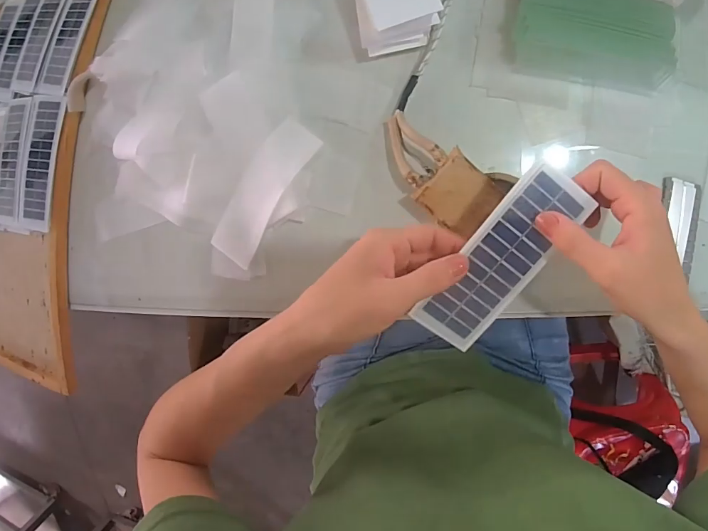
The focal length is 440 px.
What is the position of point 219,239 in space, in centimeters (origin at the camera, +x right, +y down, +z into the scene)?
(-12.5, -2.4, 38.8)

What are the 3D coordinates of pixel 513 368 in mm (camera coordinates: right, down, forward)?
(183, 122, 477)

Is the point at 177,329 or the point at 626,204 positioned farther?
the point at 177,329

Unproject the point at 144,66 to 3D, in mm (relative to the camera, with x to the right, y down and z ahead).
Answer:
(-214, -185, 356)

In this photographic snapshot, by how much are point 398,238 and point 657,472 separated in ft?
2.601

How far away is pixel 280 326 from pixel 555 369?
1.221ft

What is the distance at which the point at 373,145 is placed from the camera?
36.7 centimetres

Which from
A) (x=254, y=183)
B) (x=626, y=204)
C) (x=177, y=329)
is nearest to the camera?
(x=626, y=204)

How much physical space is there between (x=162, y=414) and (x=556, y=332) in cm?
45.2

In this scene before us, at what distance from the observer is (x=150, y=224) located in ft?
1.289

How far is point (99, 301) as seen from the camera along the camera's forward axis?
430 mm

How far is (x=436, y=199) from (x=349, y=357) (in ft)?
0.860

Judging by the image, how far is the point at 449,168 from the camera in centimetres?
32.3

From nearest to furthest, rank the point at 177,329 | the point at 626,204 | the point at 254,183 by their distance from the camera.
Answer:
the point at 626,204, the point at 254,183, the point at 177,329

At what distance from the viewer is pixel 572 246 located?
24.1cm

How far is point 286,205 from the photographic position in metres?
0.357

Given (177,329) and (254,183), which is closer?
(254,183)

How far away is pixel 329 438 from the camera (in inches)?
18.76

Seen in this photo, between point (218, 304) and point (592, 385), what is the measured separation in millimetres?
1144

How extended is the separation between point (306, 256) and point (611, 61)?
33.0 cm

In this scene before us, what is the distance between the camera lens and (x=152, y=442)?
0.317 metres

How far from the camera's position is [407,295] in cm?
26.0
